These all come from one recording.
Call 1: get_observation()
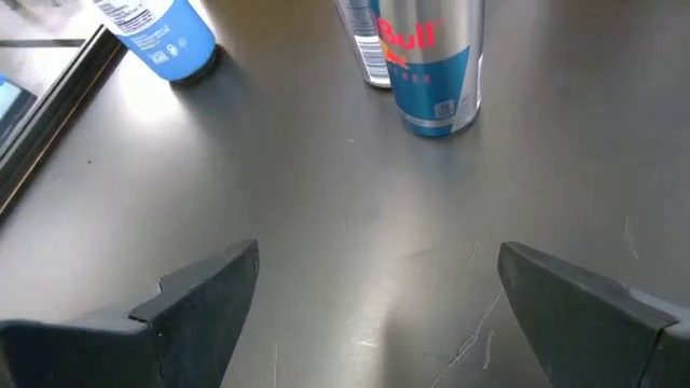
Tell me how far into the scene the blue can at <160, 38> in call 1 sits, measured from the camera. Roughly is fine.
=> 282 mm
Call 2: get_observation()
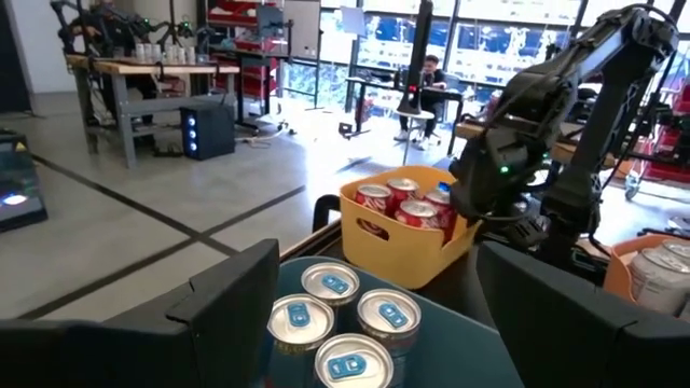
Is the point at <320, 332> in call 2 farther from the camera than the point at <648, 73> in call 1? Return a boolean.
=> true
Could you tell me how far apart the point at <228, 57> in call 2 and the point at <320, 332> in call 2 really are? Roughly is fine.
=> 4145 mm
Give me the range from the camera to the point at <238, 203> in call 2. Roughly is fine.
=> 2585 mm
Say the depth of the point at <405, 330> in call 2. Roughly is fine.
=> 274 mm
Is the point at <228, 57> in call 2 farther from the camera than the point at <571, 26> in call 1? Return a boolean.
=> true
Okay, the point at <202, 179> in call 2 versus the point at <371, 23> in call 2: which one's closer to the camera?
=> the point at <202, 179> in call 2
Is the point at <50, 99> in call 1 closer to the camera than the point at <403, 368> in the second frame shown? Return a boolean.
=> false
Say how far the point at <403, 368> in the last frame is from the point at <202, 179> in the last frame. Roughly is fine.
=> 2933 mm
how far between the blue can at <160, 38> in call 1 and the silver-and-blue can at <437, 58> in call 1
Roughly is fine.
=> 237 mm
